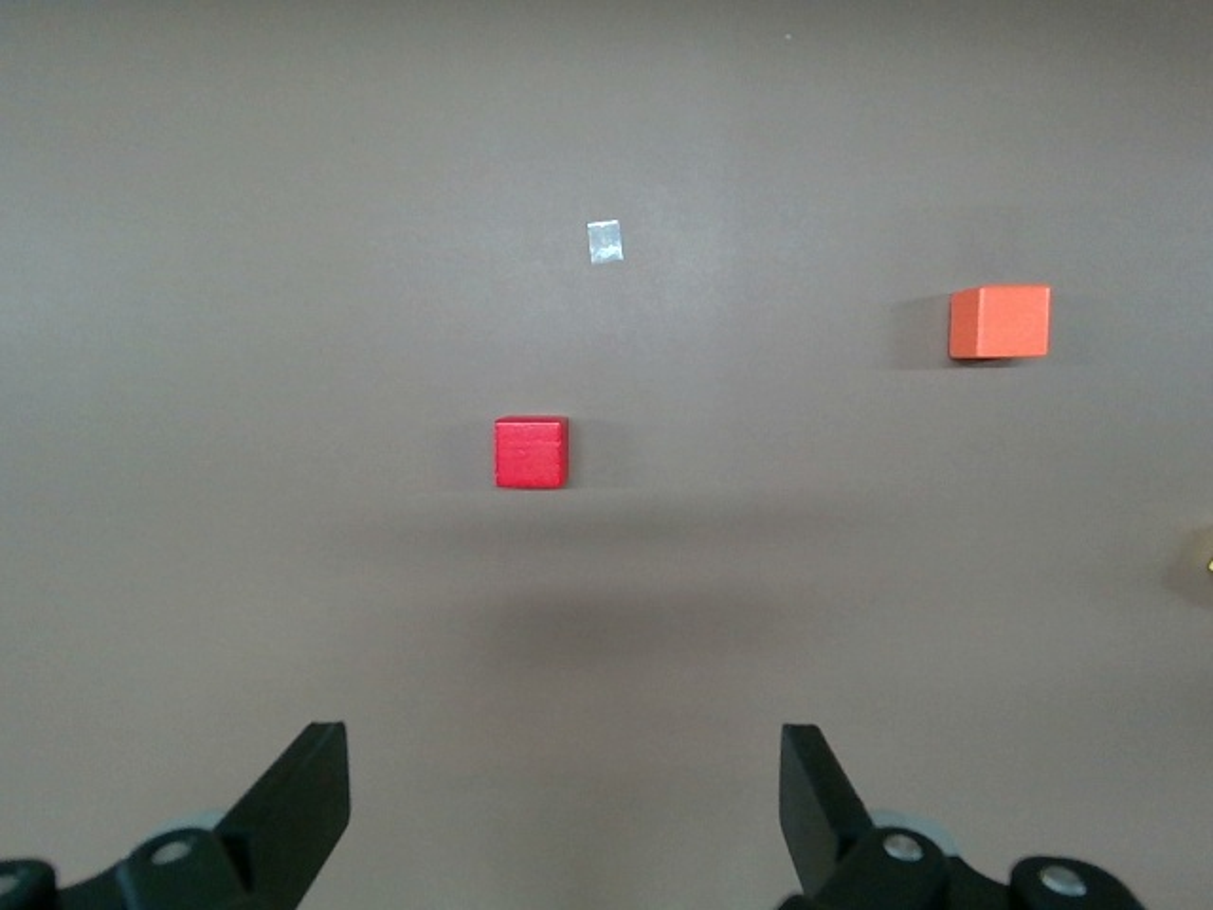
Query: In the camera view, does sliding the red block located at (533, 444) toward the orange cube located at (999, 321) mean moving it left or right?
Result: right
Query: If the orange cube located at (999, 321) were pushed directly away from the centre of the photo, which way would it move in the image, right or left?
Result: right
